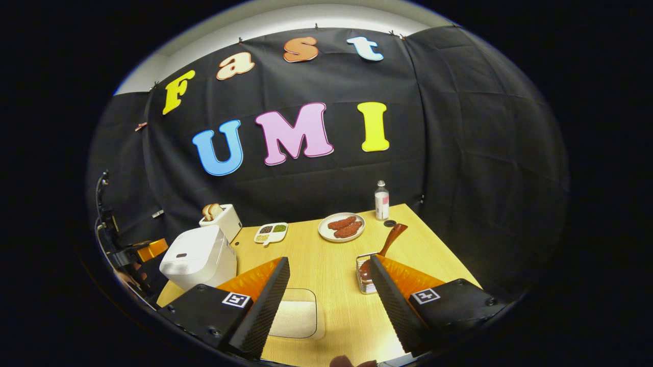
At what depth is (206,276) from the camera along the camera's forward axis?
26.2 centimetres

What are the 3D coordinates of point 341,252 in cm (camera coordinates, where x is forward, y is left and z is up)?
(53.0, -4.8, -26.1)

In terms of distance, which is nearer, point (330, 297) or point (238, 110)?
point (330, 297)

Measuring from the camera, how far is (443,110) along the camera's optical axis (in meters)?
0.65

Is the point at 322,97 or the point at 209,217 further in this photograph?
the point at 322,97

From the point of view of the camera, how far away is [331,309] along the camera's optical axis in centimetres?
29.6

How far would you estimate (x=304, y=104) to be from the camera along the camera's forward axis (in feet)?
2.31

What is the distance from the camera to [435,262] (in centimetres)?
36.7

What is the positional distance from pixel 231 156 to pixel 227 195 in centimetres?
25.6

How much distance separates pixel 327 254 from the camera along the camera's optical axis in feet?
1.75

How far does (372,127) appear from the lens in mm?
784

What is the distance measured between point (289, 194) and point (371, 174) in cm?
46.3

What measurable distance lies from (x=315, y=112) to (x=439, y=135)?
0.71 metres

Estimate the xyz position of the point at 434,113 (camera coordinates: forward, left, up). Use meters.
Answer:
(0.714, -0.633, 0.499)

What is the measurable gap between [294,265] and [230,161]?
2.178ft

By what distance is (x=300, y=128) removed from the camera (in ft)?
2.44

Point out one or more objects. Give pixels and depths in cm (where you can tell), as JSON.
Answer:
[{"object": "desk", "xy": [326, 244], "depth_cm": 58.4}, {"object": "wooden spoon", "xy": [394, 234], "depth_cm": 34.2}, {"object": "chopstick holder", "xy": [363, 280], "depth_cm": 30.2}, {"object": "rice tray", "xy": [298, 318]}]

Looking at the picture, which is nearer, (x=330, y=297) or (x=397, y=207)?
(x=330, y=297)
